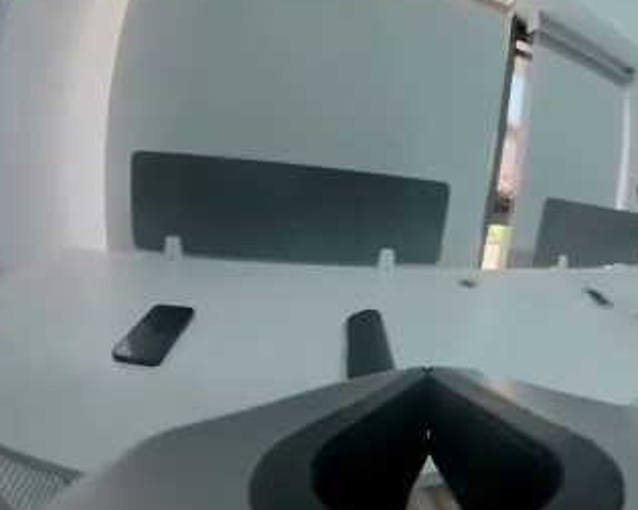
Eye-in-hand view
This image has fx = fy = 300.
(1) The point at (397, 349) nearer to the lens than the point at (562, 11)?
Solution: Yep.
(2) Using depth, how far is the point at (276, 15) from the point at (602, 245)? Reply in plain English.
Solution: The distance of the point at (276, 15) from the point at (602, 245) is about 140.0 centimetres.
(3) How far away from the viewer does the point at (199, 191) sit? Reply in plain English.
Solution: In camera coordinates, the point at (199, 191) has a depth of 74.7 centimetres.
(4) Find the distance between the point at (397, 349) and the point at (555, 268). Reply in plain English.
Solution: The distance from the point at (397, 349) to the point at (555, 268) is 78.7 centimetres.
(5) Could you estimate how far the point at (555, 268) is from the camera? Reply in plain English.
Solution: From where the picture was taken, the point at (555, 268) is about 83.9 centimetres away.
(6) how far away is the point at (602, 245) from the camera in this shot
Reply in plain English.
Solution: Along the camera's viewing axis, the point at (602, 245) is 82.1 centimetres out.
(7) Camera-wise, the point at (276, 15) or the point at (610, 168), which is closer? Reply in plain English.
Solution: The point at (276, 15) and the point at (610, 168) differ in depth, and the closer of them is the point at (276, 15).
